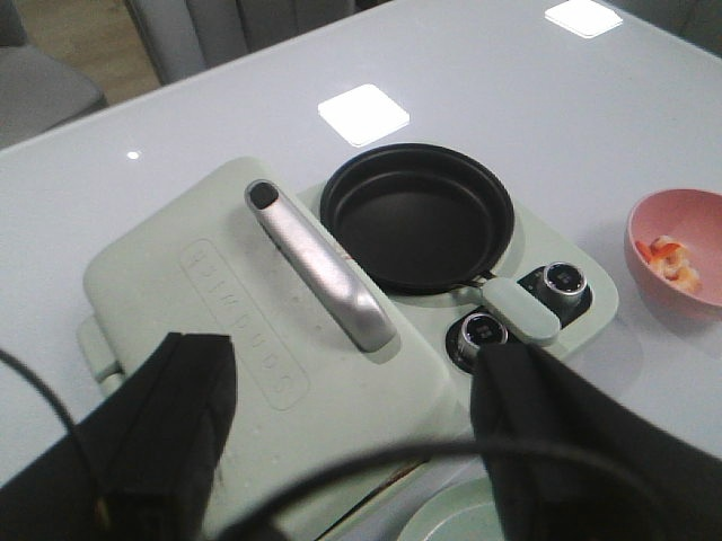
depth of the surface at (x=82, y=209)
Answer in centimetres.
57 cm.
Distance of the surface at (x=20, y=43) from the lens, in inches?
51 in.
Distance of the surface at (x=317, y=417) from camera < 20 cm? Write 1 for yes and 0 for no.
0
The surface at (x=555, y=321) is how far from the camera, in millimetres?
375 mm.
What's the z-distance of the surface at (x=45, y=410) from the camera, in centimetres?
44 cm.
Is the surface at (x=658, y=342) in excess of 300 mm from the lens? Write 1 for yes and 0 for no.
1
